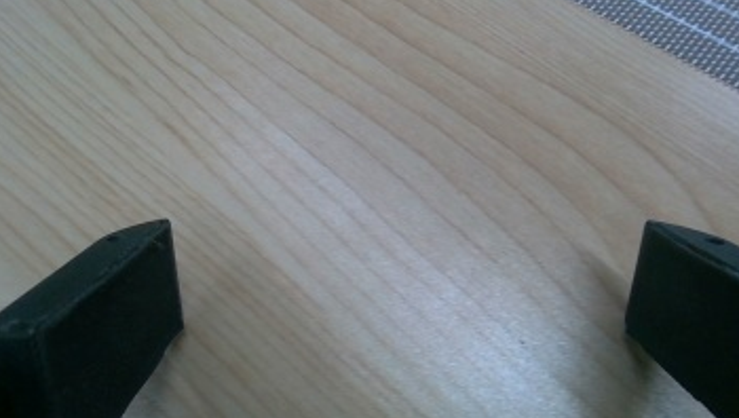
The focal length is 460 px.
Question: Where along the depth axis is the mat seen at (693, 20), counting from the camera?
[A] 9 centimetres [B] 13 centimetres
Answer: B

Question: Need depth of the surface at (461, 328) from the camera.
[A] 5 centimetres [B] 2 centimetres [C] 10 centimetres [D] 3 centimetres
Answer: C

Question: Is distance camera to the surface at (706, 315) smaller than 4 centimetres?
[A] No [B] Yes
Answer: A

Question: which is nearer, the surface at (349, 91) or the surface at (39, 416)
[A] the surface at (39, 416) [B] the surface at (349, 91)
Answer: A

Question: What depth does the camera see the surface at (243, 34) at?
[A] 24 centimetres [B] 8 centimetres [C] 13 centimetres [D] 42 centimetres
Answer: C

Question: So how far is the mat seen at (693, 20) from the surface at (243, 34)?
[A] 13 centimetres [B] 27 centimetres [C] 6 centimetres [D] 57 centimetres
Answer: A

